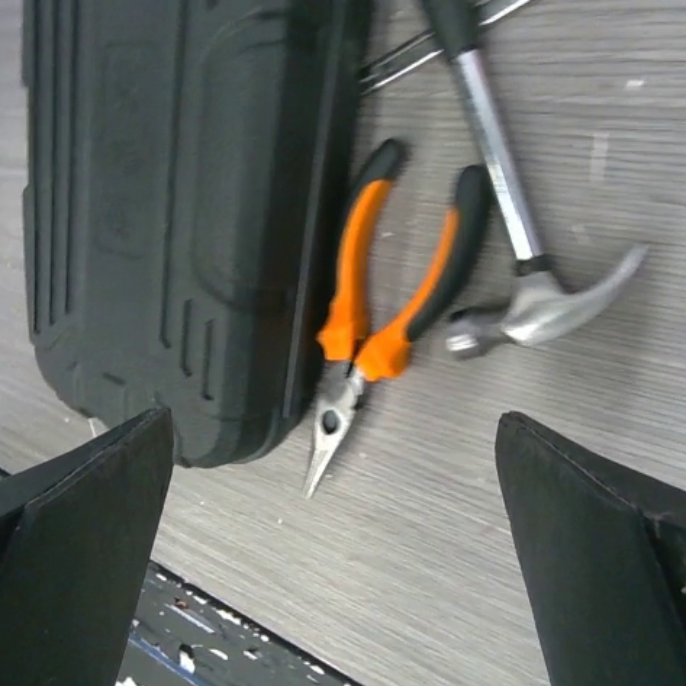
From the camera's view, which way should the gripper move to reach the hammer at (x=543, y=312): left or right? Right
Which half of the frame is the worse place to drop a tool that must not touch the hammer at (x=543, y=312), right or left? Right
